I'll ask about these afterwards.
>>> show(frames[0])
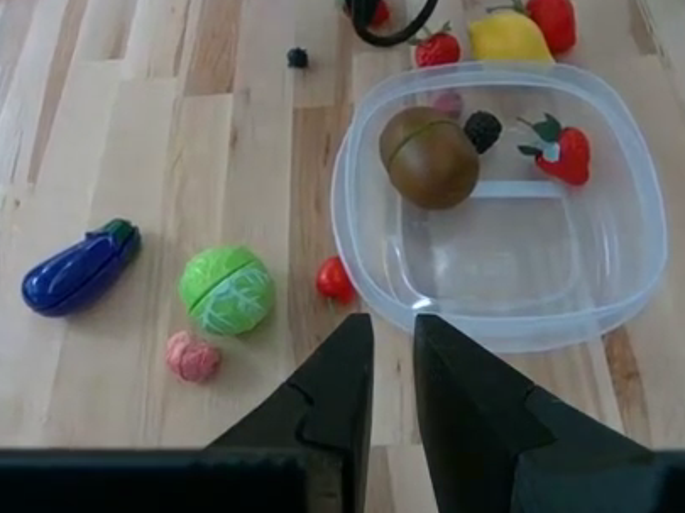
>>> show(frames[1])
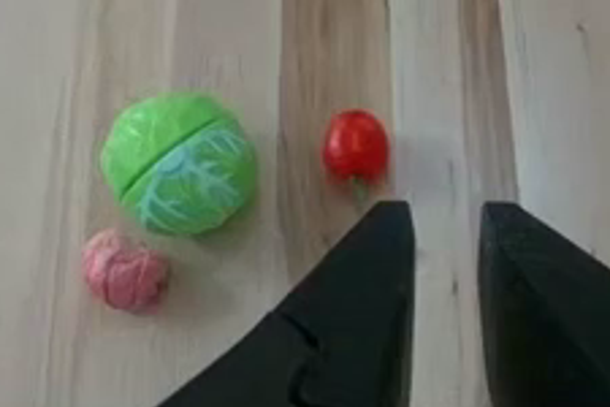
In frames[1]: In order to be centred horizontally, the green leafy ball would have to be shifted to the right.
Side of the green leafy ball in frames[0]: left.
